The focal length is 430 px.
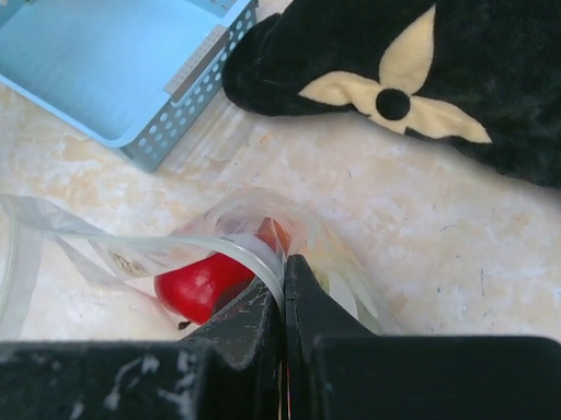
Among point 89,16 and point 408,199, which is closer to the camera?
point 408,199

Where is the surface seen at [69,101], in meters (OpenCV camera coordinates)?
(-0.222, -0.115, 0.457)

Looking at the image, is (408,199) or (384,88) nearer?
(384,88)

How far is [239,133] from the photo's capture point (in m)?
0.433

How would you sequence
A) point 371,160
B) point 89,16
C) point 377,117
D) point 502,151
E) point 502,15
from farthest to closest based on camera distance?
point 89,16 → point 371,160 → point 377,117 → point 502,151 → point 502,15

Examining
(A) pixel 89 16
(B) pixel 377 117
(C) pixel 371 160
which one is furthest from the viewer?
(A) pixel 89 16

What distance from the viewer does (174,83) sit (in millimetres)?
359

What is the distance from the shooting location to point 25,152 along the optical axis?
0.447 meters

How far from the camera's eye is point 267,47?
1.202 ft

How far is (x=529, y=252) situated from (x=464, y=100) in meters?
0.155

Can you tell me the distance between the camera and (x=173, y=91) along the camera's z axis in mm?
357

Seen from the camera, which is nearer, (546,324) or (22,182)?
(546,324)

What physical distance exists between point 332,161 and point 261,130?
0.079m

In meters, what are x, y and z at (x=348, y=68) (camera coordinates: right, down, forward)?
(0.056, -0.117, 0.349)

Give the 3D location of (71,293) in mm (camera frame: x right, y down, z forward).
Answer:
(-190, 76, 397)

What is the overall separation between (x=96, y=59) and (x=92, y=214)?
0.582ft

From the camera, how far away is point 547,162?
0.328 metres

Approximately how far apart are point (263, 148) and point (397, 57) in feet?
0.521

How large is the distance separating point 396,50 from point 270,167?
16.1 cm

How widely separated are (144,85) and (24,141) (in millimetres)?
136

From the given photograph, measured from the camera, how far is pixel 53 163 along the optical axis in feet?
1.446

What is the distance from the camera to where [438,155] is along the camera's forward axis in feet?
1.333

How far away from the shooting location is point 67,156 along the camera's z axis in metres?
0.442
